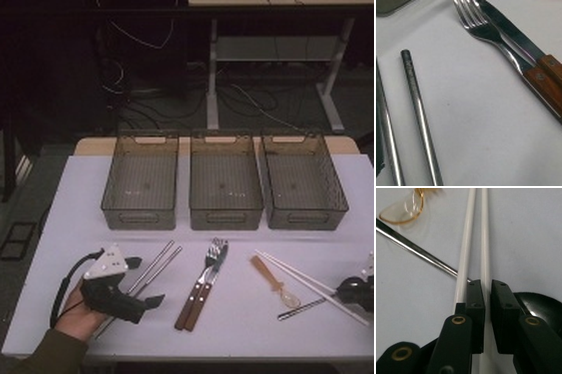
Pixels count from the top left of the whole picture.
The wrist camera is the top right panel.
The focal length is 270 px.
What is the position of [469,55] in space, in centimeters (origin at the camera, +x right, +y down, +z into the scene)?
(0.1, -2.9, 20.5)

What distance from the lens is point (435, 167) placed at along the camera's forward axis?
144 mm

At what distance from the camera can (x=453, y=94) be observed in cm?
18.0

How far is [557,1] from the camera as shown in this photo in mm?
266

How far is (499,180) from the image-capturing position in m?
0.143

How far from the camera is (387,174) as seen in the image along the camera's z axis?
141mm

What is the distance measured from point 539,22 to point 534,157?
13.6 centimetres

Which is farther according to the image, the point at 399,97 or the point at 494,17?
the point at 494,17

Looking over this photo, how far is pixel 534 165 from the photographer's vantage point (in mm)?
150

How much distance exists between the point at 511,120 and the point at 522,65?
0.047m

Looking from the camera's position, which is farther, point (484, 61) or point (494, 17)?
point (494, 17)

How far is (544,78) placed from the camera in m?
0.181

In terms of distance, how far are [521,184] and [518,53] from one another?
101 millimetres

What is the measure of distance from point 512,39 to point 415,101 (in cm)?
9.4

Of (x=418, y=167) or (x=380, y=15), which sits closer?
(x=418, y=167)

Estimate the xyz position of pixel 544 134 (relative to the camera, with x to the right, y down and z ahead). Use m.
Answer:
(0.047, 0.026, 0.165)

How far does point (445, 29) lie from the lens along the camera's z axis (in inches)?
8.77
